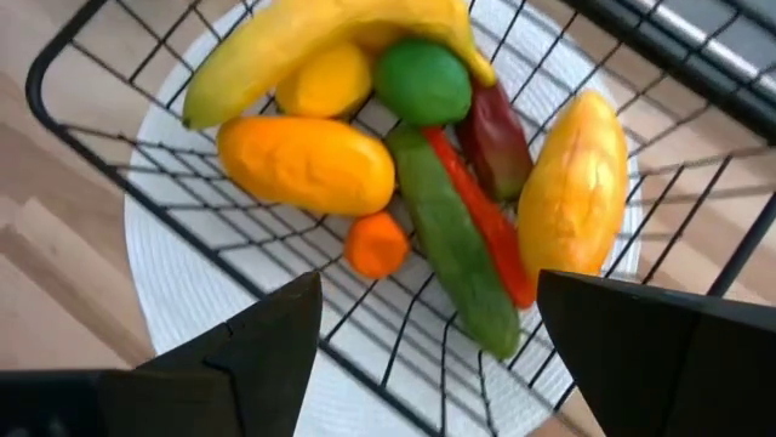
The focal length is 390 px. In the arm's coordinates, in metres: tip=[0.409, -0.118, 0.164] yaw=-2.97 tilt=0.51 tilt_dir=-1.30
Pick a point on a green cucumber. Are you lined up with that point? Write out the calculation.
Green cucumber: at (452, 243)
Where the gripper would land: (426, 280)
Offset right in the image: about 0.016 m
Offset up in the image: about 0.023 m
Image right, in the arm's axes = (cos(yaw), sin(yaw)) = (cos(-2.97), sin(-2.97)) = (-0.985, -0.171)
Image up, in the arm's axes = (-sin(yaw), cos(yaw)) = (0.171, -0.985)
Move = offset right * image right + offset up * image up = 0.016 * (-0.985, -0.171) + 0.023 * (0.171, -0.985) = (-0.012, -0.025) m
Goal = tip + move = (0.409, -0.118) + (-0.012, -0.025) = (0.397, -0.143) m
Distance to move = sqrt((-0.012)^2 + (-0.025)^2) = 0.028 m
Lined up (within 0.02 m)? 0.028 >= 0.02, so no
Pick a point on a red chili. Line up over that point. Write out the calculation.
Red chili: at (486, 219)
Where the gripper would land: (426, 280)
Offset right in the image: about 0.038 m
Offset up in the image: about 0.039 m
Image right, in the arm's axes = (cos(yaw), sin(yaw)) = (cos(-2.97), sin(-2.97)) = (-0.985, -0.171)
Image up, in the arm's axes = (-sin(yaw), cos(yaw)) = (0.171, -0.985)
Move = offset right * image right + offset up * image up = 0.038 * (-0.985, -0.171) + 0.039 * (0.171, -0.985) = (-0.031, -0.045) m
Goal = tip + move = (0.409, -0.118) + (-0.031, -0.045) = (0.378, -0.163) m
Distance to move = sqrt((-0.031)^2 + (-0.045)^2) = 0.055 m
Lined up already (within 0.02 m)? 0.055 >= 0.02, so no
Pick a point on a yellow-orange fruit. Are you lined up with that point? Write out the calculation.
Yellow-orange fruit: at (307, 164)
Where the gripper would land: (426, 280)
Offset right in the image: about -0.069 m
Offset up in the image: about 0.068 m
Image right, in the arm's axes = (cos(yaw), sin(yaw)) = (cos(-2.97), sin(-2.97)) = (-0.985, -0.171)
Image up, in the arm's axes = (-sin(yaw), cos(yaw)) = (0.171, -0.985)
Move = offset right * image right + offset up * image up = -0.069 * (-0.985, -0.171) + 0.068 * (0.171, -0.985) = (0.080, -0.055) m
Goal = tip + move = (0.409, -0.118) + (0.080, -0.055) = (0.489, -0.173) m
Distance to move = sqrt(0.080^2 + (-0.055)^2) = 0.097 m
Lined up (within 0.02 m)? 0.097 >= 0.02, so no
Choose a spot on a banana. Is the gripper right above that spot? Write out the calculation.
Banana: at (318, 39)
Where the gripper would land: (426, 280)
Offset right in the image: about -0.061 m
Offset up in the image: about 0.135 m
Image right, in the arm's axes = (cos(yaw), sin(yaw)) = (cos(-2.97), sin(-2.97)) = (-0.985, -0.171)
Image up, in the arm's axes = (-sin(yaw), cos(yaw)) = (0.171, -0.985)
Move = offset right * image right + offset up * image up = -0.061 * (-0.985, -0.171) + 0.135 * (0.171, -0.985) = (0.083, -0.123) m
Goal = tip + move = (0.409, -0.118) + (0.083, -0.123) = (0.492, -0.241) m
Distance to move = sqrt(0.083^2 + (-0.123)^2) = 0.148 m
Lined up (within 0.02 m)? 0.148 >= 0.02, so no
